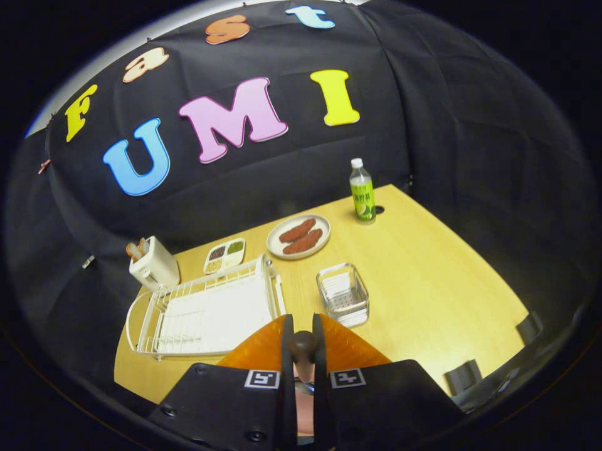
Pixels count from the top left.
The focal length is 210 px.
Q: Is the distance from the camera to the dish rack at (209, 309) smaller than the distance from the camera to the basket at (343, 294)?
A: no
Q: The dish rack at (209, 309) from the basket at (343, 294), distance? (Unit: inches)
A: 13.7
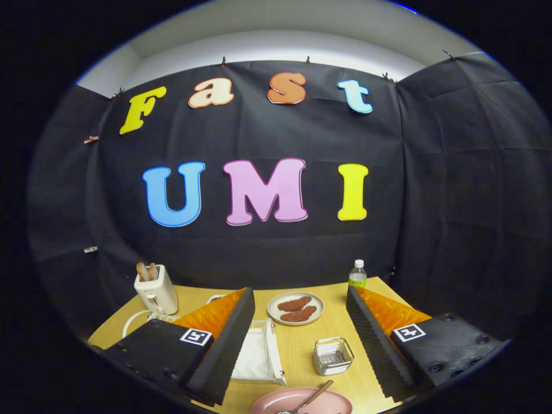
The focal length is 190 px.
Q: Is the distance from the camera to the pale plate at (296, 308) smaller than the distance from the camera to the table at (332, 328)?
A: no
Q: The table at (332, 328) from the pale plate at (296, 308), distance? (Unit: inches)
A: 5.8
